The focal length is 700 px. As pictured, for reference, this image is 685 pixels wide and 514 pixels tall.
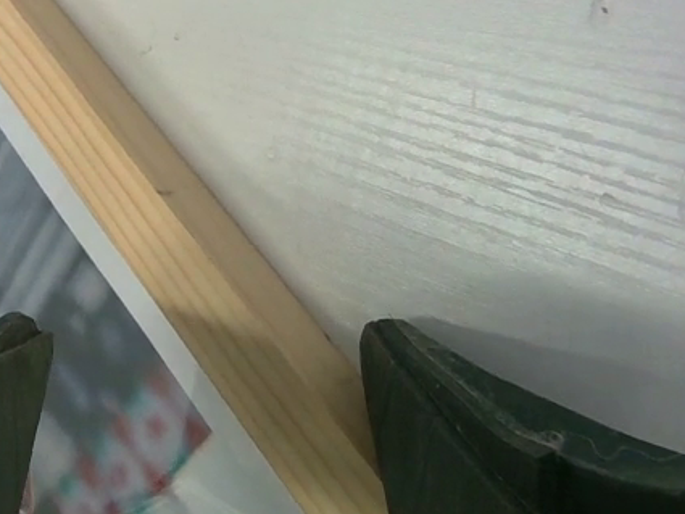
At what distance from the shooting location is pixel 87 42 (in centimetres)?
19.2

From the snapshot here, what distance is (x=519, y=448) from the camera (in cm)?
8.4

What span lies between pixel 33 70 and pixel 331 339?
0.348 ft

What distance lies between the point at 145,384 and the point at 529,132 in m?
0.116

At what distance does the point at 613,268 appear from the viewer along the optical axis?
13.6 cm

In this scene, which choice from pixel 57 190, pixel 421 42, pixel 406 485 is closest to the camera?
pixel 406 485

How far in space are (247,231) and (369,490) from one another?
6.7cm

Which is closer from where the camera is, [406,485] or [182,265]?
[406,485]

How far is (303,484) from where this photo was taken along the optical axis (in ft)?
0.486

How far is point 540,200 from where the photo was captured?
0.461ft

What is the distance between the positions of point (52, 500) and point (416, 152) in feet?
0.511

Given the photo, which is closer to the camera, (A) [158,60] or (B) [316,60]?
(B) [316,60]

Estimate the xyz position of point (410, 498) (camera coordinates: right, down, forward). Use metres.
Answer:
(0.011, 0.041, 0.124)

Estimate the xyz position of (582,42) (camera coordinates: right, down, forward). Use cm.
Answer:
(4.3, -3.9, 13.5)

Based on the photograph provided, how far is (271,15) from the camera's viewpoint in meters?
0.164

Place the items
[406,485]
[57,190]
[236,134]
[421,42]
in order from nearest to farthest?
[406,485] → [421,42] → [236,134] → [57,190]

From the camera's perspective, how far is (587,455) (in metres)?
0.081

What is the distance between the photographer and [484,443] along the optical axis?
92mm

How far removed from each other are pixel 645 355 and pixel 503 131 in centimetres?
4.8

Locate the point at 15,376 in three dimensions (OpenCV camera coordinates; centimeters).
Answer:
(-6.1, 2.2, 12.2)

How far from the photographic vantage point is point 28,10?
0.182 metres

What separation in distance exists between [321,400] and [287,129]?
0.063m
